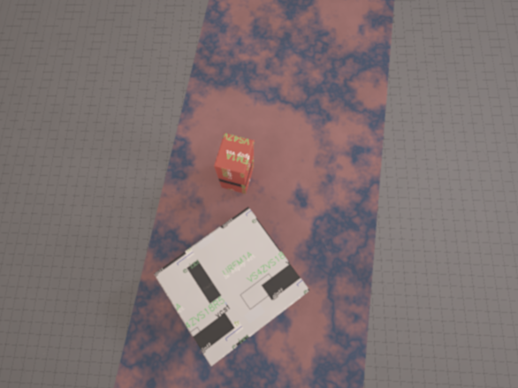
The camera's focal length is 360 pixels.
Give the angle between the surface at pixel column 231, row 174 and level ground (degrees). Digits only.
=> 89
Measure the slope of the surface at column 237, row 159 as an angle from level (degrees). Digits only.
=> 0
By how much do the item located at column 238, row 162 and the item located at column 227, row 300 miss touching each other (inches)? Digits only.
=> 1
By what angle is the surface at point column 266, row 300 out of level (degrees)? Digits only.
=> 0
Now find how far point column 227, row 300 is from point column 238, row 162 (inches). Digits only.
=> 4
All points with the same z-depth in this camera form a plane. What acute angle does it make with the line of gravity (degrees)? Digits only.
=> 77
